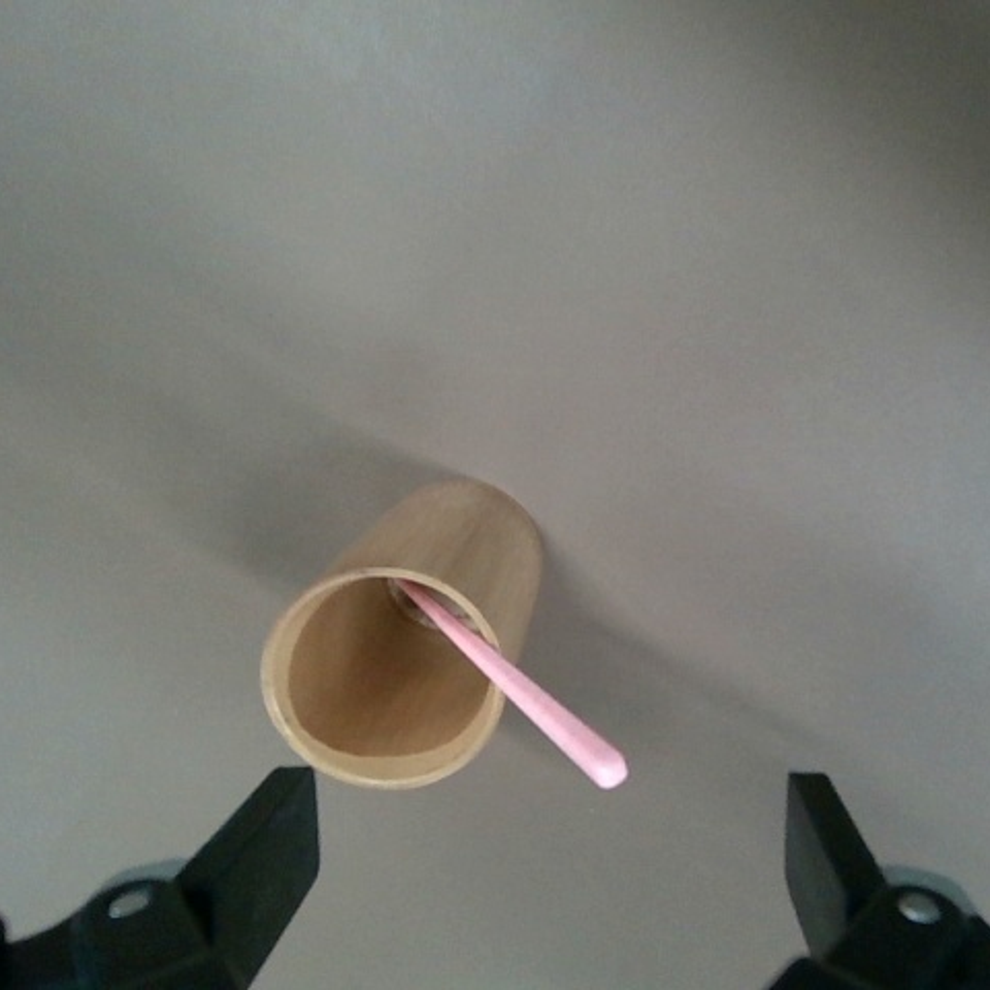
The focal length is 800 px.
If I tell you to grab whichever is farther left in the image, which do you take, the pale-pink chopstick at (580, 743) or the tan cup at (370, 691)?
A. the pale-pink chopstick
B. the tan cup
B. the tan cup
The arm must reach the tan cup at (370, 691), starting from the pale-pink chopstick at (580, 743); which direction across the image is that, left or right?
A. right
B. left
B. left
